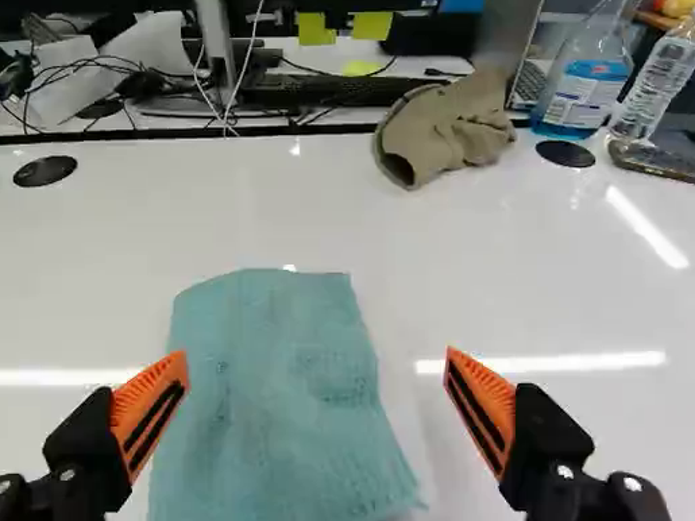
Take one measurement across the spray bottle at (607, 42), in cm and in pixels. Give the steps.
Actual size ≈ 8.4 cm
Edge pixels: (576, 27), (628, 53)
Apparent size = √((628 - 576)² + (53 - 27)²) = 58 px
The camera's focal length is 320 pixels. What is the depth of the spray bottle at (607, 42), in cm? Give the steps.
Depth = focal length · actual size / apparent size = 320 · 8.4 / 58 = 46.3 cm
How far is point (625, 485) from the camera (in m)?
0.098
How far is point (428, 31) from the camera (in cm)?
76.2
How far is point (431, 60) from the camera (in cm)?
78.9
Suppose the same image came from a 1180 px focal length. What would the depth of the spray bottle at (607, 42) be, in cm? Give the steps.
Depth = focal length · actual size / apparent size = 1180 · 8.4 / 58 = 170.9 cm
